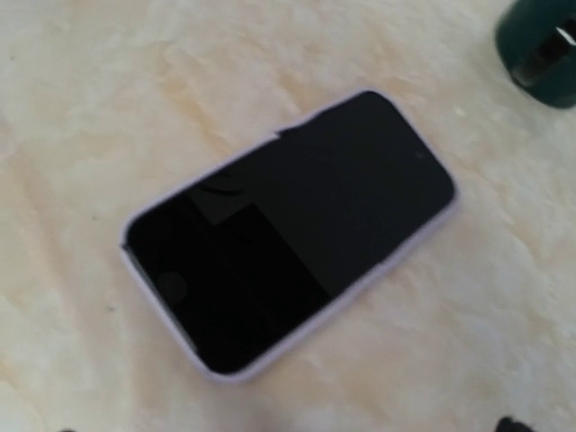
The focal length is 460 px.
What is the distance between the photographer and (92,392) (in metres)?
0.153

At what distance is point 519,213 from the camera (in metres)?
0.240

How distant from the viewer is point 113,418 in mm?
152

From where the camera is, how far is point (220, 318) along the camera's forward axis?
16.9cm

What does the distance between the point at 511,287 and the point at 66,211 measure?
0.701 feet

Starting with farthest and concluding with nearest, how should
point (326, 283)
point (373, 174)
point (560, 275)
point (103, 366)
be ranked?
1. point (560, 275)
2. point (373, 174)
3. point (326, 283)
4. point (103, 366)

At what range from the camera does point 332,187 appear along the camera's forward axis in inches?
7.79

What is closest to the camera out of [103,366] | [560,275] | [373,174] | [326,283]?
[103,366]

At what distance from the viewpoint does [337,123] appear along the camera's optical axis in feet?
0.694

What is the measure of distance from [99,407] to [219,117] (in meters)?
0.132

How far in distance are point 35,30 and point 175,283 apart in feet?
0.470

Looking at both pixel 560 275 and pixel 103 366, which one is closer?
pixel 103 366

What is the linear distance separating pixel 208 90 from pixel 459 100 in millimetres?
147

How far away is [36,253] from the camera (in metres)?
0.164

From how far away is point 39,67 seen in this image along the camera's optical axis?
0.191m

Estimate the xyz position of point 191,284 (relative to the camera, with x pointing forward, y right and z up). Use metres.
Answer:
(0.170, -0.035, -0.026)

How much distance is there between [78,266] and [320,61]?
0.518ft

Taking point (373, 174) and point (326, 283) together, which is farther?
point (373, 174)

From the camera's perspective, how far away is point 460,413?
18.9cm

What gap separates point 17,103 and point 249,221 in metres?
0.116

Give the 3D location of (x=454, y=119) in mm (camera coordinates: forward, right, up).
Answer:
(250, 97, 56)

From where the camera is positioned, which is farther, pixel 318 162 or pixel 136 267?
pixel 318 162

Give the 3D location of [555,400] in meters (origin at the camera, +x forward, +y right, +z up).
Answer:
(0.206, 0.140, -0.094)
